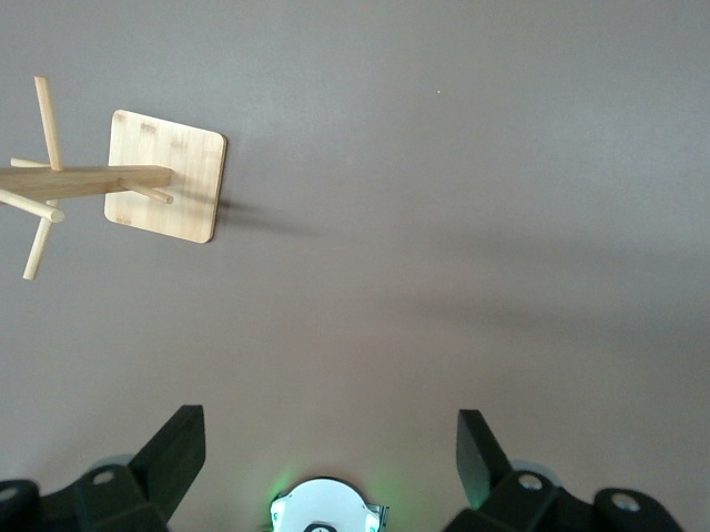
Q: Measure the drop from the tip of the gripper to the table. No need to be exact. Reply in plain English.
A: The tips are 48 centimetres up.
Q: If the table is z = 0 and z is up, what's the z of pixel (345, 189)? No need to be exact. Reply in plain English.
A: It's 0 centimetres up.
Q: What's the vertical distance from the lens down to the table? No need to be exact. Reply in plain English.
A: The camera is at 62 centimetres.
